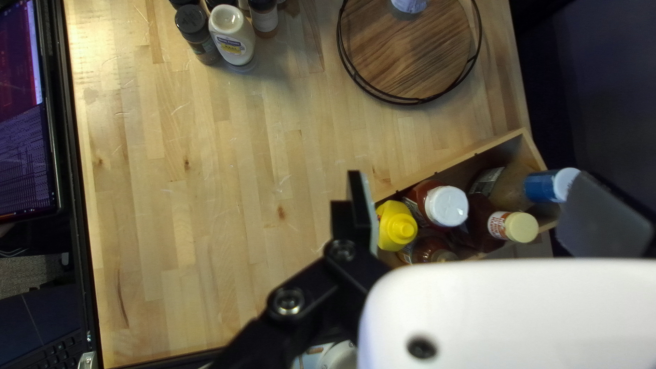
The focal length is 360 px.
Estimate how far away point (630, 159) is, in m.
0.641
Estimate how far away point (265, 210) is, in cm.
59.3
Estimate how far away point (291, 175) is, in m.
0.600
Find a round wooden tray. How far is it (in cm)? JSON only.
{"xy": [408, 53], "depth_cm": 60.3}
